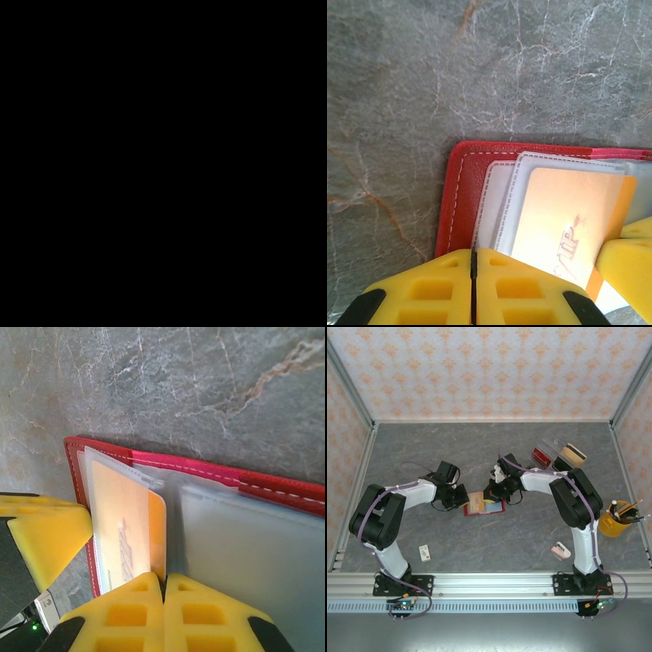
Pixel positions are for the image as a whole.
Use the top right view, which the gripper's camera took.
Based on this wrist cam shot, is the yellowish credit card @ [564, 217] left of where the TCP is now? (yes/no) no
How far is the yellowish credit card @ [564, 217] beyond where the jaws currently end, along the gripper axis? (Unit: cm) approx. 1.6 cm
